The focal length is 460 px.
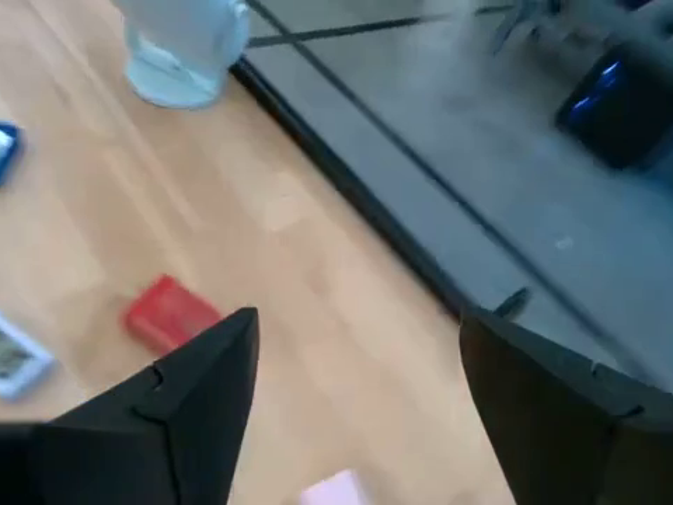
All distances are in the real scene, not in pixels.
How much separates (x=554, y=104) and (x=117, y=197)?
3.084m

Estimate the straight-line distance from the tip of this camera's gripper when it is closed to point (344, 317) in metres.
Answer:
0.290

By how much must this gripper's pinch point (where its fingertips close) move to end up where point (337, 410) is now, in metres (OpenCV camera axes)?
(-0.007, 0.102, 0.236)

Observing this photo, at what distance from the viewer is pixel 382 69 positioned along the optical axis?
2.478 m

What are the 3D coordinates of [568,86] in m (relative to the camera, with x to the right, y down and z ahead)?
(1.556, -1.115, 3.072)

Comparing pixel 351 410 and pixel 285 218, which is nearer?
pixel 351 410

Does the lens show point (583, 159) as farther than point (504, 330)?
Yes

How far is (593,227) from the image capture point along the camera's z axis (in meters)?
2.262

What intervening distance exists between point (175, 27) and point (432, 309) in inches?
13.78

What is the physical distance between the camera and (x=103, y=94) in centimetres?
46.2

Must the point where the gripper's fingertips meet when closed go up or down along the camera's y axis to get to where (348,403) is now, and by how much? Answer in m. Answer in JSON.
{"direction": "down", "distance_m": 0.098}

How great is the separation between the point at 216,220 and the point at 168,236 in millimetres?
46

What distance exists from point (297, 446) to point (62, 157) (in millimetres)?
323

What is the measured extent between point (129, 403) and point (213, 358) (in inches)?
0.67

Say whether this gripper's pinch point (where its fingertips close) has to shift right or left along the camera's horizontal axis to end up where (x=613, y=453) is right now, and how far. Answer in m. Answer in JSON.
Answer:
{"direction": "right", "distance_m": 0.029}

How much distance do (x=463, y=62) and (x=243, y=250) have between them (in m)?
2.852

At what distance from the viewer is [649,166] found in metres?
2.592

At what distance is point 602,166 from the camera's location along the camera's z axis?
2.607 metres

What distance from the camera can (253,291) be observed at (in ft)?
1.259

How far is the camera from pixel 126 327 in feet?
1.069

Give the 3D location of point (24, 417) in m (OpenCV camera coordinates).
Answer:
(-0.195, 0.103, 0.276)

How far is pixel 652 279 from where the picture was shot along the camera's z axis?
2.171m

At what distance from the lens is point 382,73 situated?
244.8 centimetres

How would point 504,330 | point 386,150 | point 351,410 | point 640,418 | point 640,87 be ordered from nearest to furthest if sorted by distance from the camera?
point 640,418, point 504,330, point 351,410, point 386,150, point 640,87

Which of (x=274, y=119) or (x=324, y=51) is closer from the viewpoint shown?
(x=274, y=119)

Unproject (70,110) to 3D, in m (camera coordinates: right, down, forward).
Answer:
(-0.262, -0.140, 0.437)

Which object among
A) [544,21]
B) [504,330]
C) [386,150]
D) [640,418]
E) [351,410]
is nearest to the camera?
[640,418]
